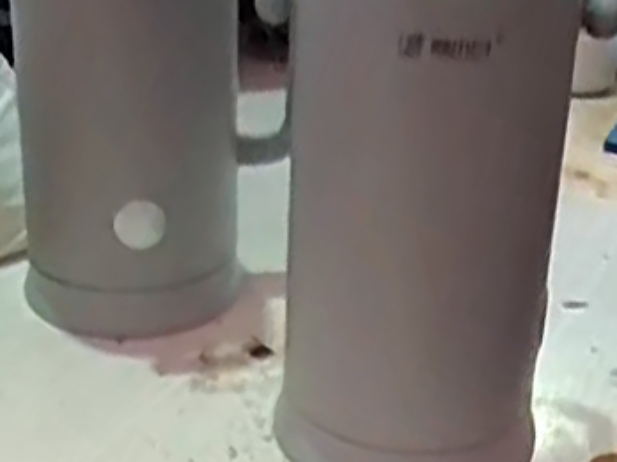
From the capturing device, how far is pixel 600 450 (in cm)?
75.5

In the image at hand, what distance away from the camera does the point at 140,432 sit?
2.387 ft

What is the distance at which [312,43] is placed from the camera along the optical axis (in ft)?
1.96

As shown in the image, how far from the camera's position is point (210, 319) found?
867 mm

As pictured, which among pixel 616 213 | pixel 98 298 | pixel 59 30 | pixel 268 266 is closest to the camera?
pixel 59 30

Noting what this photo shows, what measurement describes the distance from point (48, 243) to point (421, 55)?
390 millimetres

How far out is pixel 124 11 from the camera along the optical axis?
714mm

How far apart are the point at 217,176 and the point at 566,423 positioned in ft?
1.01

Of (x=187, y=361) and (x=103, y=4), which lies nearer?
(x=103, y=4)

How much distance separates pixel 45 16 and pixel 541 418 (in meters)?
0.43

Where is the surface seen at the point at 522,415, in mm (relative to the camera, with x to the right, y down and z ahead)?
(137, 118, 707)

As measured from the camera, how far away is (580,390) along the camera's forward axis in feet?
2.59

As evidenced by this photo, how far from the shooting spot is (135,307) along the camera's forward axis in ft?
2.73

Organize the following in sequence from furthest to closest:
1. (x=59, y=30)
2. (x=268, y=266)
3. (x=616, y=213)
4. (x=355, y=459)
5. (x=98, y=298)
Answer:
(x=616, y=213)
(x=268, y=266)
(x=98, y=298)
(x=59, y=30)
(x=355, y=459)

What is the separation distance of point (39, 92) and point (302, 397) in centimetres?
28.5

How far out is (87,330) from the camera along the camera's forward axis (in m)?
0.83

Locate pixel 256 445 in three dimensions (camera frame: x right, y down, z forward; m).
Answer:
(-0.034, 0.140, 0.721)

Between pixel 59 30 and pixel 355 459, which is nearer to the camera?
pixel 355 459

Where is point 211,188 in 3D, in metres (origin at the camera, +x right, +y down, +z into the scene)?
(-0.071, -0.031, 0.824)

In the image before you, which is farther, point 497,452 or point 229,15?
point 229,15

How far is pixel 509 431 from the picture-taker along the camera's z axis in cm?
69.8

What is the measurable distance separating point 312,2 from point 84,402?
332 mm

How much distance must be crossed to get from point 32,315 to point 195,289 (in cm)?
12.5
